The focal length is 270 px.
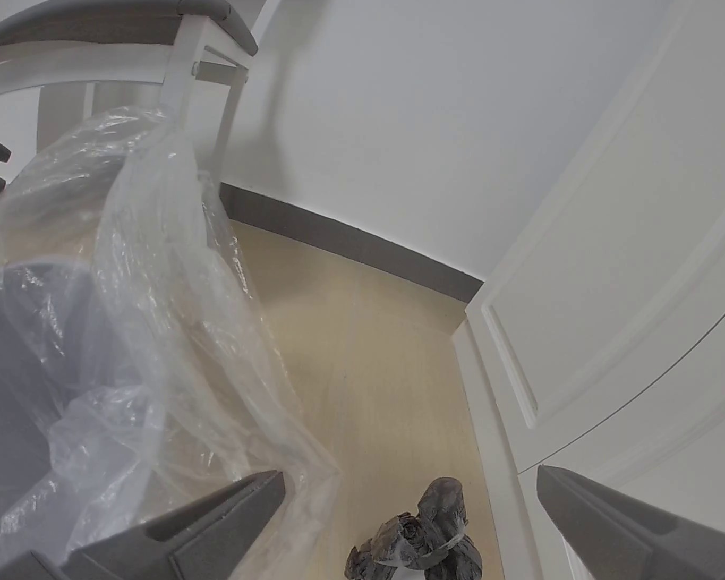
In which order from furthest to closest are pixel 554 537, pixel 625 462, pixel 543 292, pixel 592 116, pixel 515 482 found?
pixel 592 116 → pixel 543 292 → pixel 515 482 → pixel 554 537 → pixel 625 462

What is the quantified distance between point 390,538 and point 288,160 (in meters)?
0.765

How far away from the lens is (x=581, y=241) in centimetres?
34.5

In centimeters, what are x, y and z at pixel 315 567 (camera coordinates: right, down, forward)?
(-6.8, 30.4, 21.5)

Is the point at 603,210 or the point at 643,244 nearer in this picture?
the point at 643,244

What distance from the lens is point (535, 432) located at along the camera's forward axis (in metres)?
0.302

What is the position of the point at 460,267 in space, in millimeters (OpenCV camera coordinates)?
(294, -74, 810)

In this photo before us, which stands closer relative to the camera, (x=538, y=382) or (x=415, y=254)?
(x=538, y=382)

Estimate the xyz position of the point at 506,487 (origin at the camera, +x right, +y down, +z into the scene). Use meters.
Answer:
(0.213, 0.295, 0.311)

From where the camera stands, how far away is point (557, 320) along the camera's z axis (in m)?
0.346

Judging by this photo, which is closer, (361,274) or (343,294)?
(343,294)

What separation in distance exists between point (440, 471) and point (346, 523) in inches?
6.89

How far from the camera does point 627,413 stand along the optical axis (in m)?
0.190

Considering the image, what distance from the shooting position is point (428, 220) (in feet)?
2.422

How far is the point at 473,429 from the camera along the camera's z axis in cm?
45.3

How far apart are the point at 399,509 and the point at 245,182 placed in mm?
791

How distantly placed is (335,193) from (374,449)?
605mm

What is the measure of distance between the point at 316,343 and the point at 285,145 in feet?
1.612

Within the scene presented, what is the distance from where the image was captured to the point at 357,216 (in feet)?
2.460

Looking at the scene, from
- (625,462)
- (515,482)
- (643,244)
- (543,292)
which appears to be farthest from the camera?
(543,292)

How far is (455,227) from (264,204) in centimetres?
52.3

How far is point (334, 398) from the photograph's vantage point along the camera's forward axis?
0.422 m

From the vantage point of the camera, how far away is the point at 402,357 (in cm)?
55.5
